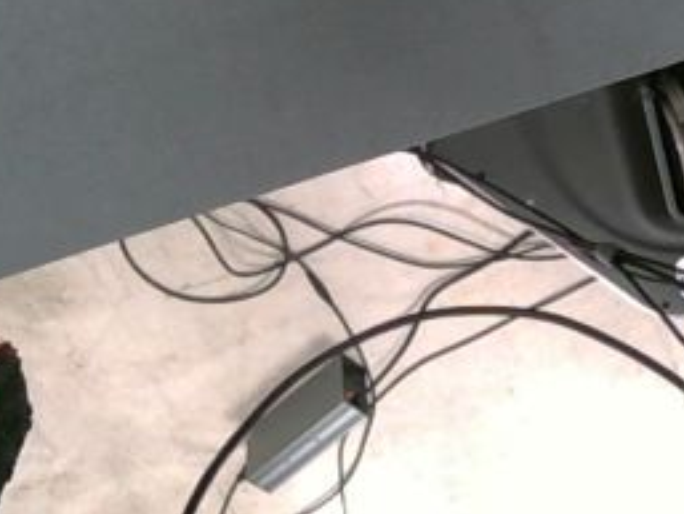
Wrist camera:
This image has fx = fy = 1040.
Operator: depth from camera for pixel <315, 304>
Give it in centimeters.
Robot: 151.5 centimeters.
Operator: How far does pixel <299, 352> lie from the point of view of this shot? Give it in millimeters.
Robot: 1568 millimeters.
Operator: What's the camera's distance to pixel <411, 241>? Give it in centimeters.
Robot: 143.8 centimeters.
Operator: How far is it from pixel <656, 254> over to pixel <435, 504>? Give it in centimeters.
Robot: 88.5 centimeters.
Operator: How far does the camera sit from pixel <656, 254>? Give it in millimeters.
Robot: 1022 millimeters.
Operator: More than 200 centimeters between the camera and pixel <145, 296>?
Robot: No.
